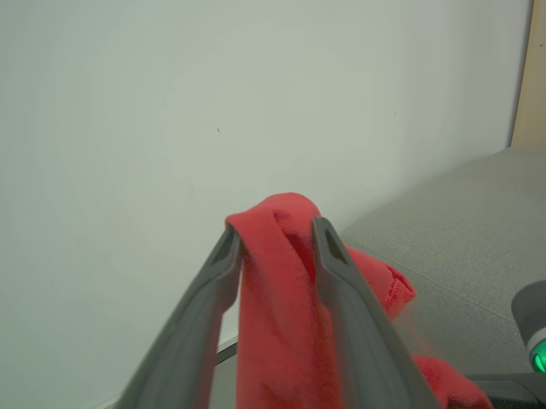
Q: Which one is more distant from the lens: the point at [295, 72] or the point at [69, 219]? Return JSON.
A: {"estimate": "point at [295, 72]"}
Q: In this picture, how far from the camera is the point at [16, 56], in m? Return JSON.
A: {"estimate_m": 0.385}
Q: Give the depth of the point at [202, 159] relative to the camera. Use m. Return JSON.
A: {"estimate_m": 0.565}
